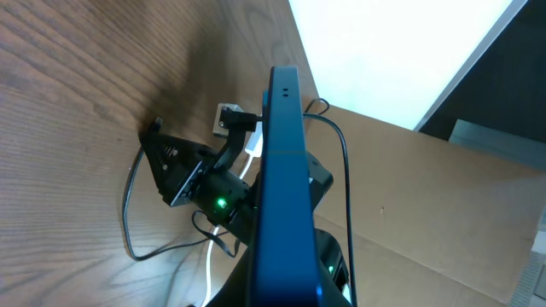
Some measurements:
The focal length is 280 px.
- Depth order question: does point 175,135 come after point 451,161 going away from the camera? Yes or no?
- no
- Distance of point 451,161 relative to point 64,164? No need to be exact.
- The distance separating point 64,164 and point 451,161 is roughly 39 in.
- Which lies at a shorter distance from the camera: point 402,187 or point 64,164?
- Between point 402,187 and point 64,164, the one closer to the camera is point 64,164.
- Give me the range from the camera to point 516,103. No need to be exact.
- In camera coordinates, point 516,103 has a depth of 27 in.
